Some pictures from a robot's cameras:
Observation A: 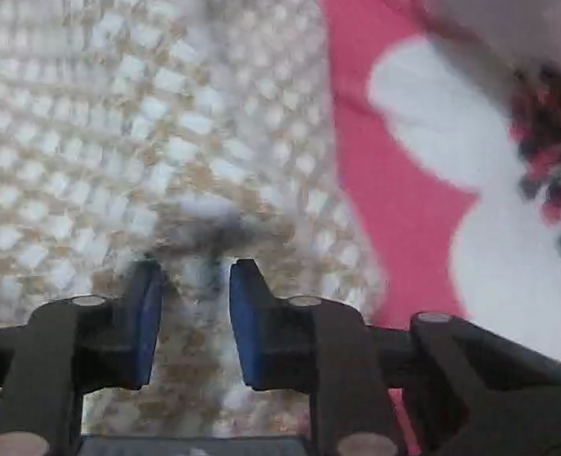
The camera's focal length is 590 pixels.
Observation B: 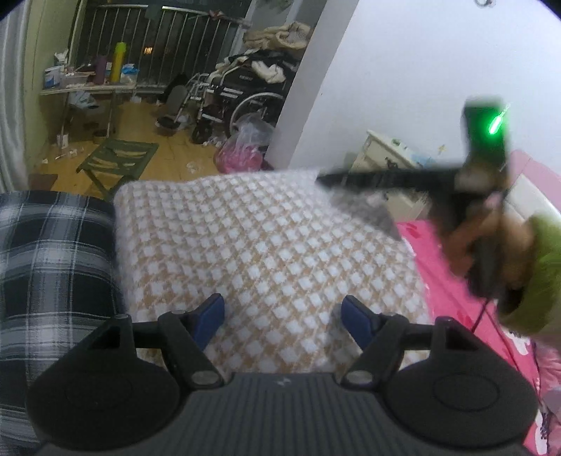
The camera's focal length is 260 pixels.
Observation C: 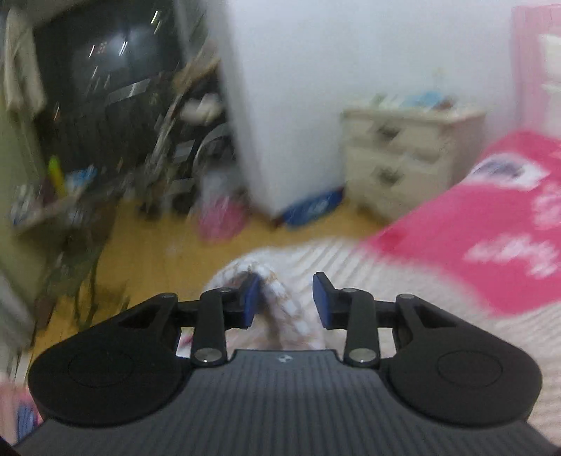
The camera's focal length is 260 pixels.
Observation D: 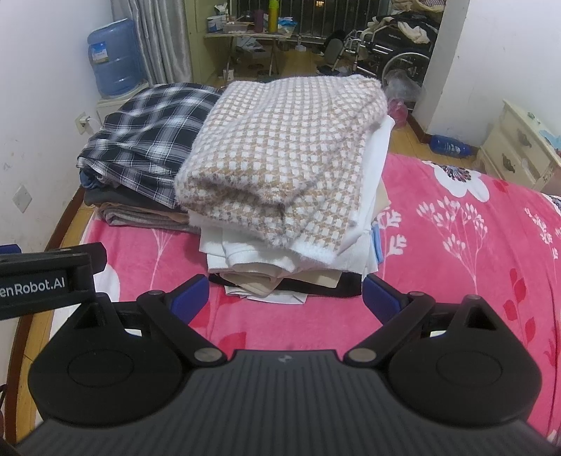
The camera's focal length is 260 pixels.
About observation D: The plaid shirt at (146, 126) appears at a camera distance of 367 mm.
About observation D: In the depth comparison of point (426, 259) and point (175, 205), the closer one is point (175, 205).
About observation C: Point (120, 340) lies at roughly 57 mm from the camera.
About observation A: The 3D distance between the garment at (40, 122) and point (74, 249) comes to 41 mm.
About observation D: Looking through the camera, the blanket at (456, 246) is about 438 mm away.
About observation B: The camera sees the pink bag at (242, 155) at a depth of 1740 mm.
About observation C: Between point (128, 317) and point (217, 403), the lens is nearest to point (217, 403).
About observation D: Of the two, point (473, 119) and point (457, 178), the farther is point (473, 119).
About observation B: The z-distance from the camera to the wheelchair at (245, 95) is 1695 mm.
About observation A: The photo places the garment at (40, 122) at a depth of 155 mm.
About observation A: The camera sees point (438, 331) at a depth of 94 mm.
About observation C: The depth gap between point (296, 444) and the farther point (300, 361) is 23 mm.
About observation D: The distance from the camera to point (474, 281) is 392 mm.
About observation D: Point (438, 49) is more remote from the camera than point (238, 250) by 831 mm.
